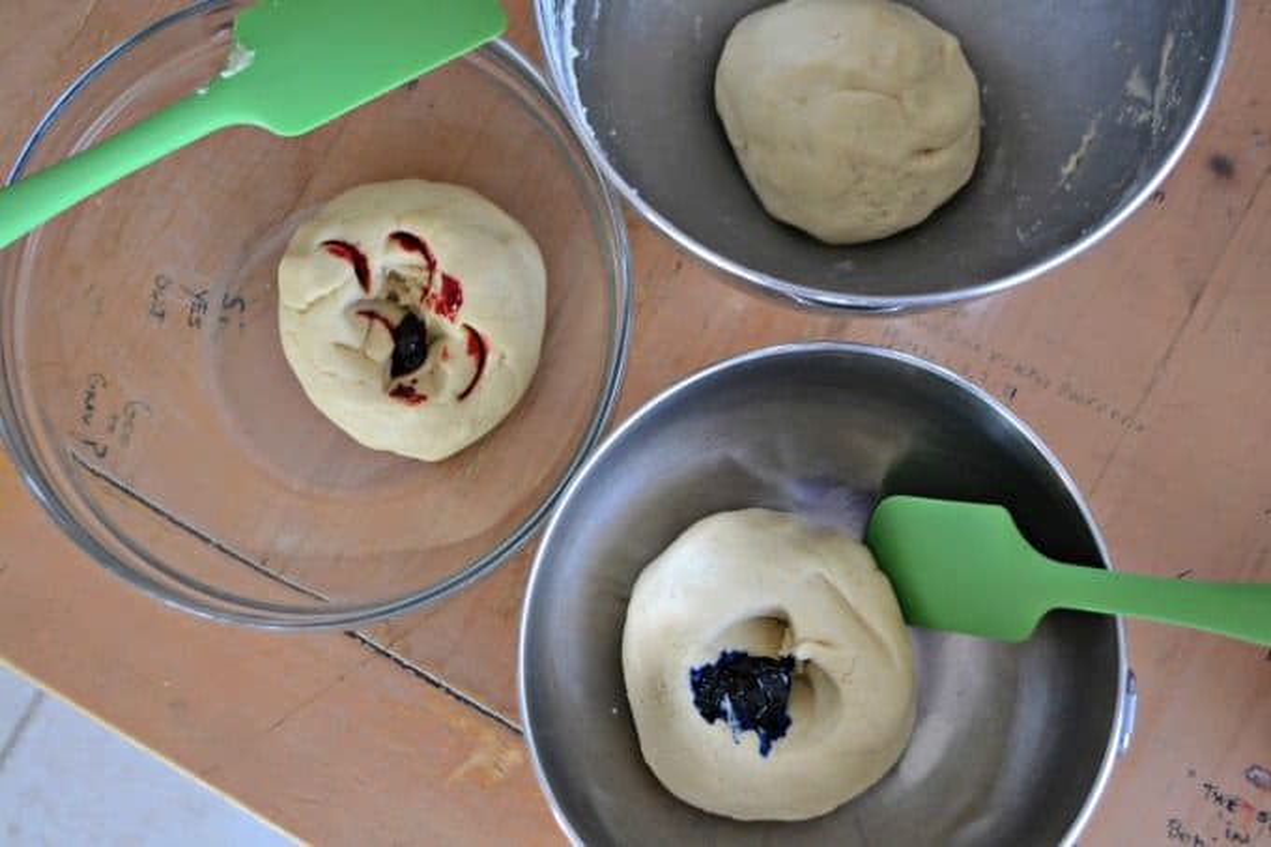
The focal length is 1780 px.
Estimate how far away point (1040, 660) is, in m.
0.693
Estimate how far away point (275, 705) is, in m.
0.741
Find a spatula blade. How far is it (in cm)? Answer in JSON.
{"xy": [957, 567], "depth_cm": 67.8}
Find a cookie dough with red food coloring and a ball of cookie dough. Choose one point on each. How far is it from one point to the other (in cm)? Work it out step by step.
Cookie dough with red food coloring: pixel (414, 315), depth ~ 74.0 cm
Ball of cookie dough: pixel (769, 666), depth ~ 69.3 cm
Gap in the image plane ~ 20.1 cm
Depth gap = 74.0 - 69.3 = 4.7 cm
Distance = sqrt(gap in the image plane**2 + depth gap**2) = sqrt(20.1**2 + 4.7**2) = 20.6 cm
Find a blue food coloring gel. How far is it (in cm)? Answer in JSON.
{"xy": [744, 694], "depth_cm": 68.9}
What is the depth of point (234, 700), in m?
0.743
